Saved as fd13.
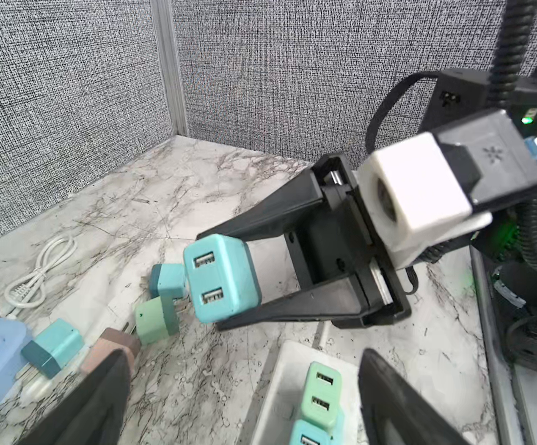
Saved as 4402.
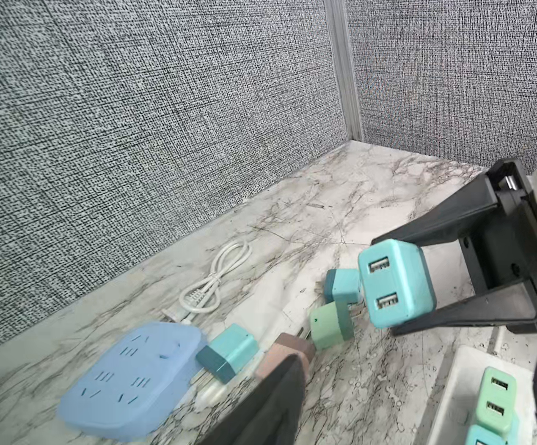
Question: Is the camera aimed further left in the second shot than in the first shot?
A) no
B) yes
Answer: B)

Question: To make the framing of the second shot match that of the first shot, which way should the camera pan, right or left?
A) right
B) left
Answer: A)

